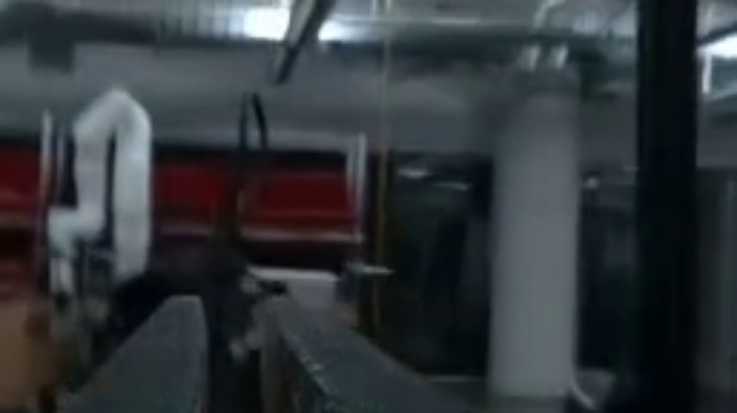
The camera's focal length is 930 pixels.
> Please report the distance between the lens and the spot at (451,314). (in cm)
500.2
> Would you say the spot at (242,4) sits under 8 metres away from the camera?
Yes.
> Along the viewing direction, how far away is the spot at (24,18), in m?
4.409
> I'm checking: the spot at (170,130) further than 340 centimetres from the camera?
Yes.
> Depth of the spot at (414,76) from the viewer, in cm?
496.0
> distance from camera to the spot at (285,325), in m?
0.099
